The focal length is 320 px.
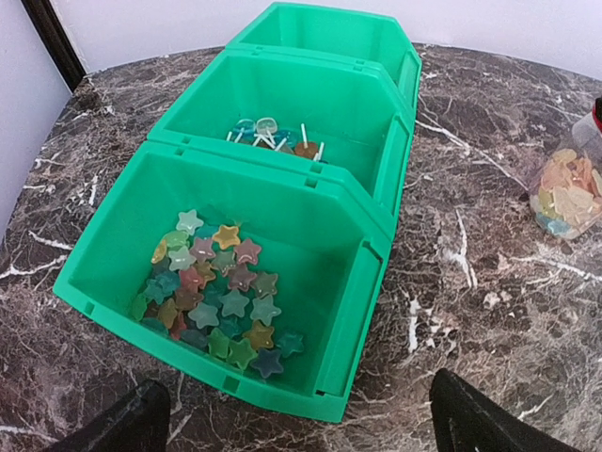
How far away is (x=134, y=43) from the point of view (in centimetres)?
41.6

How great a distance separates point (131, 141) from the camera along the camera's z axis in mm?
319

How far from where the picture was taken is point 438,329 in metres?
0.21

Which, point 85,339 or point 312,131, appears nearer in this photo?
point 85,339

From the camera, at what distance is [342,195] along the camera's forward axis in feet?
0.58

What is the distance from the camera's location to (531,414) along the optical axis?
167 millimetres

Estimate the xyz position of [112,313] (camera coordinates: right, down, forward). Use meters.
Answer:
(-0.094, 0.044, 0.146)

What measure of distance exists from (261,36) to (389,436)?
37.1cm

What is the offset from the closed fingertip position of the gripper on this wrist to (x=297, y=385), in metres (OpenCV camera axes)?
(0.000, 0.050, 0.104)

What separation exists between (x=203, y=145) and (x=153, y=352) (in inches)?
5.01

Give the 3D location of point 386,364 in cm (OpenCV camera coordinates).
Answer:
(6.3, 9.3, 20.0)

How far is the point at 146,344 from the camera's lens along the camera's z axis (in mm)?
139

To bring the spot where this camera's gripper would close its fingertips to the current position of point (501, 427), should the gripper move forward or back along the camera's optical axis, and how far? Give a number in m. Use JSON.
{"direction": "back", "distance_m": 0.037}

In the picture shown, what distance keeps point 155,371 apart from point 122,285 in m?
0.07

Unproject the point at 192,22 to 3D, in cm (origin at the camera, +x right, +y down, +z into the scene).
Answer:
(-15.0, -30.4, 39.7)

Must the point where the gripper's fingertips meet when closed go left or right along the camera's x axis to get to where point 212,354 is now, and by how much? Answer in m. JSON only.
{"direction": "left", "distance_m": 0.057}

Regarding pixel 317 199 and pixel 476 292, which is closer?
pixel 317 199

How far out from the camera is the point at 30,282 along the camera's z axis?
0.792 ft

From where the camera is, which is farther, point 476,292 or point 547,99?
point 547,99

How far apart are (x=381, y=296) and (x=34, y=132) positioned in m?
0.52

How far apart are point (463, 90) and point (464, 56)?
96 millimetres

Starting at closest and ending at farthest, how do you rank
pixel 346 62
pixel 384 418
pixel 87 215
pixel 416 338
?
1. pixel 384 418
2. pixel 416 338
3. pixel 346 62
4. pixel 87 215

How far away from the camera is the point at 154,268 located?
0.23 m

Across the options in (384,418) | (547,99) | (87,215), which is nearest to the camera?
(384,418)

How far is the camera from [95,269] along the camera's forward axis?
17.6 centimetres

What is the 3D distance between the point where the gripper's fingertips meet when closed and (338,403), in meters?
0.08

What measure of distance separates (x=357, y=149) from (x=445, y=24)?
31.1cm
